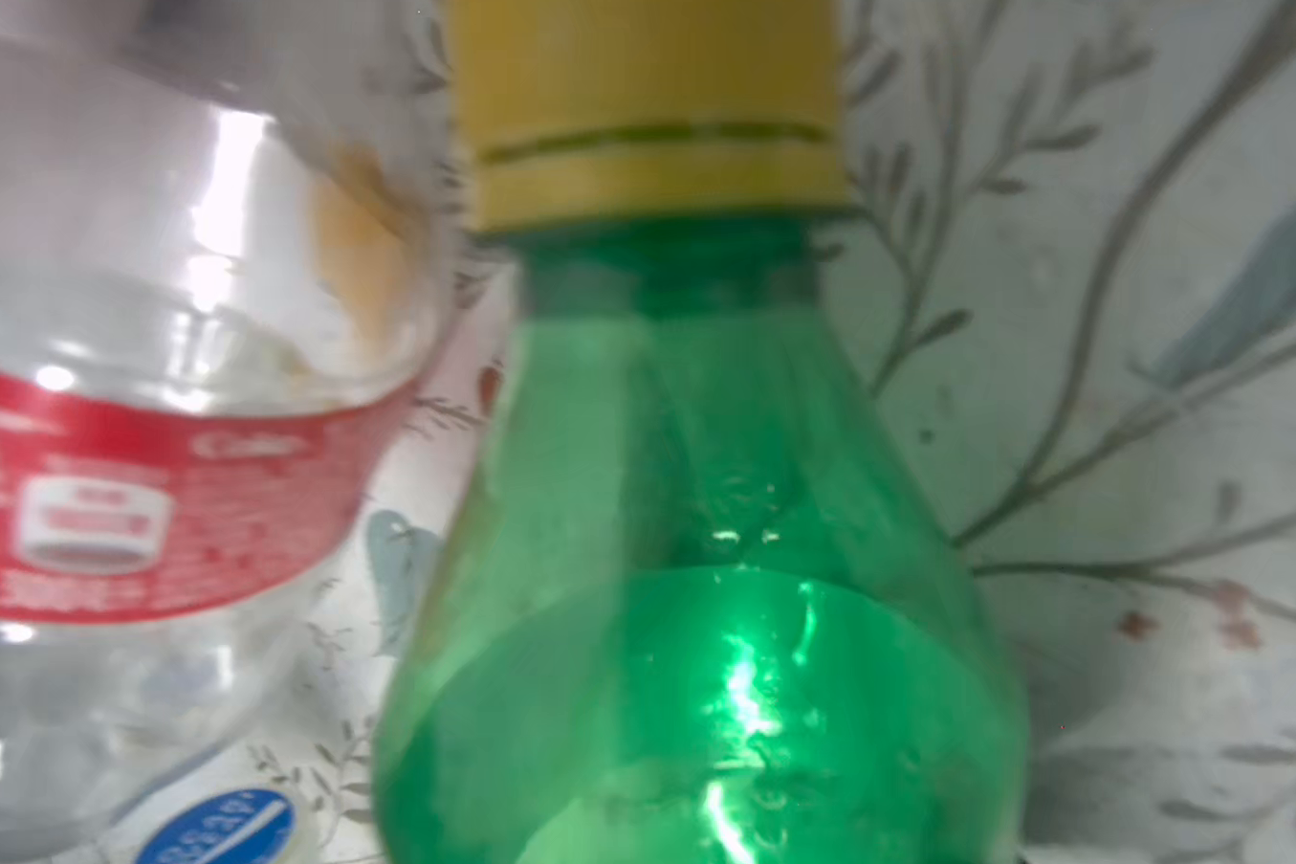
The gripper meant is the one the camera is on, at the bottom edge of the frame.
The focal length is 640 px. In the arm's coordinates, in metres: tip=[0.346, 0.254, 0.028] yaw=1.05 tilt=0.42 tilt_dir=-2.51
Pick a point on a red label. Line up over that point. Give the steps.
Red label: at (21, 501)
Going straight down, the gripper lands at: (748, 761)
Gap right in the image ≈ -0.049 m
Gap up in the image ≈ 0.057 m
Image right, in the arm's axes = (cos(yaw), sin(yaw)) = (cos(1.05), sin(1.05)) = (0.498, 0.867)
Image up, in the arm's axes = (-sin(yaw), cos(yaw)) = (-0.867, 0.498)
Move = gap right · image right + gap up · image up = -0.049 · (0.498, 0.867) + 0.057 · (-0.867, 0.498) = (-0.074, -0.014) m
Target = tip + move = (0.346, 0.254) + (-0.074, -0.014) = (0.272, 0.240) m
Length of the move = √((-0.074)² + (-0.014)²) = 0.075 m
Lined up already (within 0.02 m)? 0.075 ≥ 0.02, so no
